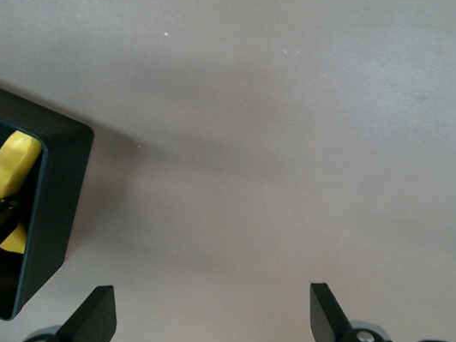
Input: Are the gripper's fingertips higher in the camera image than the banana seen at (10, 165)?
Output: No.
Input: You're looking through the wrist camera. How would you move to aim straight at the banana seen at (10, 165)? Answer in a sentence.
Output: It needs 253 mm to the left and 38 mm up.
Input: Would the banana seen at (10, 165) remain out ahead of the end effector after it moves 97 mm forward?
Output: yes
